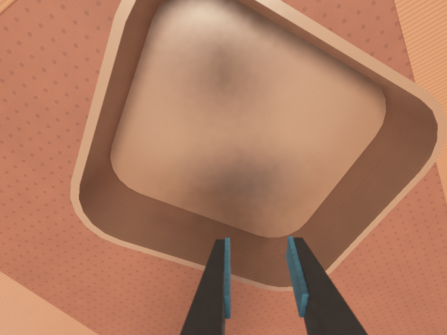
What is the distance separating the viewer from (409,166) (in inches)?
8.18

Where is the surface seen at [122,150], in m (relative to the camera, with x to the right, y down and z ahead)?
(-0.096, -0.016, 0.260)

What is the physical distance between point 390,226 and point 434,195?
2.29 inches

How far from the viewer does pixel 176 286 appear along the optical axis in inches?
14.28

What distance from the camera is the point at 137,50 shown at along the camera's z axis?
200 mm

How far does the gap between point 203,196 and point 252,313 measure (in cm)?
21.9

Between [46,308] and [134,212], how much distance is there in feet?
5.620

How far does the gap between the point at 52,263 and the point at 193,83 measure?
284mm

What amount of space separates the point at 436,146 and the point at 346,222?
9.7 centimetres

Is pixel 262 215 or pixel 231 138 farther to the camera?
pixel 262 215

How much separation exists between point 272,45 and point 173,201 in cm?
17.9

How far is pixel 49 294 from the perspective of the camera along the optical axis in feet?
1.199

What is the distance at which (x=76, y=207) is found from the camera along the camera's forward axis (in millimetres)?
210

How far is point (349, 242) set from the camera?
0.236 metres

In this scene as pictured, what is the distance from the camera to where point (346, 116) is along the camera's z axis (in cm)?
24.5

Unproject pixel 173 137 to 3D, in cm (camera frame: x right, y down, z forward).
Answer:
(-4.7, -2.8, 25.4)

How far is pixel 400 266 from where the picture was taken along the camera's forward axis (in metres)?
0.352

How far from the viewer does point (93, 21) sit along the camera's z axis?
0.684ft

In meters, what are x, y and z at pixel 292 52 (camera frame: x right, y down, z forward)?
(0.056, -0.094, 0.218)
